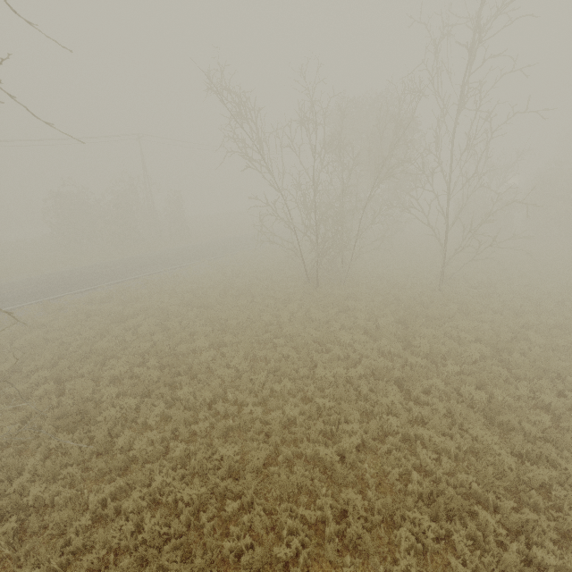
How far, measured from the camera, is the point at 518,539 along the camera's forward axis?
5.78 m

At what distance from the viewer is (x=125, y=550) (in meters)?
5.82

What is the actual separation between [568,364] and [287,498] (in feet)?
35.6

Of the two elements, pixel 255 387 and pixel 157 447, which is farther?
pixel 255 387

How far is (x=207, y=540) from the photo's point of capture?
5781mm

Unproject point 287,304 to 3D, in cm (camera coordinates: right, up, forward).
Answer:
(8, -107, 1673)

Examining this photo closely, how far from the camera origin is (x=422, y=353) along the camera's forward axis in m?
11.3

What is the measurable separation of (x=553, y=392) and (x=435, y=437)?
4820mm

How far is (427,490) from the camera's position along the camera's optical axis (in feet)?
21.2

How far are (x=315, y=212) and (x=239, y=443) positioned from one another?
42.3ft

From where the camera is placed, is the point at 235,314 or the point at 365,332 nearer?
the point at 365,332

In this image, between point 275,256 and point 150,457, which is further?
point 275,256

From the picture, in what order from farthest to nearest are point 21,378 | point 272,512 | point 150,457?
1. point 21,378
2. point 150,457
3. point 272,512

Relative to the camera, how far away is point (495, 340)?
11.7 meters

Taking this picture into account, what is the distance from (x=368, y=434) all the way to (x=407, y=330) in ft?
23.1

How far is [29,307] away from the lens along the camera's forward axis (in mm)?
17531

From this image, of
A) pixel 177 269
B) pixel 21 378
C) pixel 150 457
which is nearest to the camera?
pixel 150 457

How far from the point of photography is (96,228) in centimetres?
3084

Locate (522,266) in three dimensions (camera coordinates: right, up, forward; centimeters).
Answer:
(1678, 136, 2030)

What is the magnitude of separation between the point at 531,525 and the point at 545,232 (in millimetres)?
30077

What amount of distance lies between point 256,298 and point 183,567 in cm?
1235

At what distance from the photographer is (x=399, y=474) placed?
723 centimetres

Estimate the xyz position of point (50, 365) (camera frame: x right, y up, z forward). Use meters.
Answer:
(-9.80, -3.29, 11.90)
